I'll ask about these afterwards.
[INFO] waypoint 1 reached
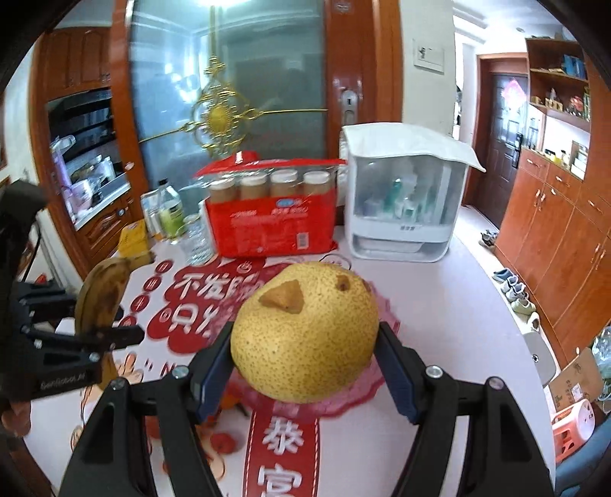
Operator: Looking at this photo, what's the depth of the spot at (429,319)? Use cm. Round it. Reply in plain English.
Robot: The spot at (429,319) appears at a camera distance of 39 centimetres.
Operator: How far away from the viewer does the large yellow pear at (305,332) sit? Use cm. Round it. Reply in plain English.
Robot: The photo places the large yellow pear at (305,332) at a depth of 8 centimetres.
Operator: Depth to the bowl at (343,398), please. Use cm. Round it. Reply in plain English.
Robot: The bowl at (343,398) has a depth from the camera of 24 centimetres.
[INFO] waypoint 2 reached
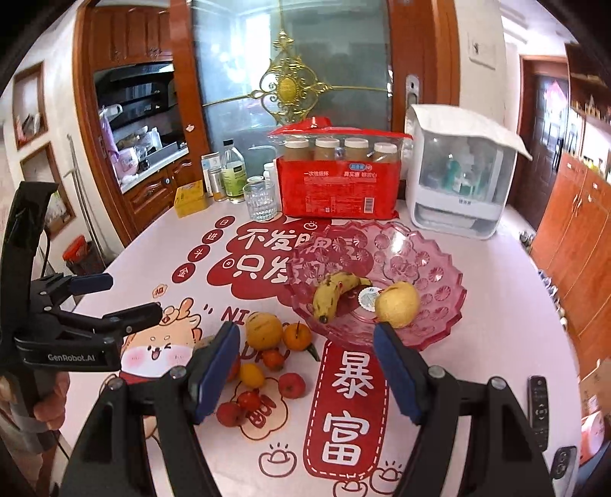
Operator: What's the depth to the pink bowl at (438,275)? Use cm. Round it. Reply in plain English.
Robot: From where the picture was taken, the pink bowl at (438,275) is about 35 centimetres away.
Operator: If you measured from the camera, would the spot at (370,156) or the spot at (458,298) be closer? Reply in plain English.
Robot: Depth-wise, of the spot at (370,156) and the spot at (458,298), the nearer is the spot at (458,298).
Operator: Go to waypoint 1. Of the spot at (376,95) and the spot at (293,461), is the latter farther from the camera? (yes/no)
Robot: No
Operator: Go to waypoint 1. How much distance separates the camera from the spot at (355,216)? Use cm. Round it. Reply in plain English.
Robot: The spot at (355,216) has a depth from the camera of 47 centimetres.
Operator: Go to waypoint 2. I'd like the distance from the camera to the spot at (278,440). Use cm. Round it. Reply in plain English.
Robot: The spot at (278,440) is at a depth of 22 centimetres.
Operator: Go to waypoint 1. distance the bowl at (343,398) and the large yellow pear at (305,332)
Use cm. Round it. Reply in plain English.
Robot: A straight line from the bowl at (343,398) to the large yellow pear at (305,332) would be 22 centimetres long.
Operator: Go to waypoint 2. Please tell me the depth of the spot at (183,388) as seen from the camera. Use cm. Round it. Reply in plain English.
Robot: From where the picture was taken, the spot at (183,388) is about 7 centimetres away.
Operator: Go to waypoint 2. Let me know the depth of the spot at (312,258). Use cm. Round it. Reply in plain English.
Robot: The camera sees the spot at (312,258) at a depth of 39 centimetres.
